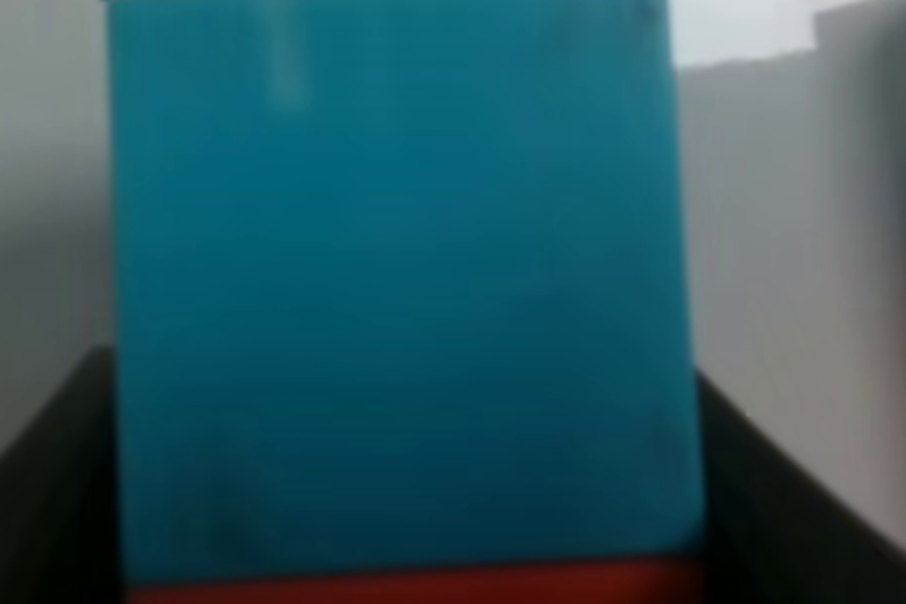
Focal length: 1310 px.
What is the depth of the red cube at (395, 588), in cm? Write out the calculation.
Actual size ~ 4.4 cm
Endpoints: (132, 588), (699, 588)
Size in the image = 699 - 132 = 567 px
Depth = focal length * actual size / size in the image = 1310 * 4.4 / 567 = 10.2 cm
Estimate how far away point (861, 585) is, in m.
0.09
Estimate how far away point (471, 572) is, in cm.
10.2
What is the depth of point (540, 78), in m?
0.11
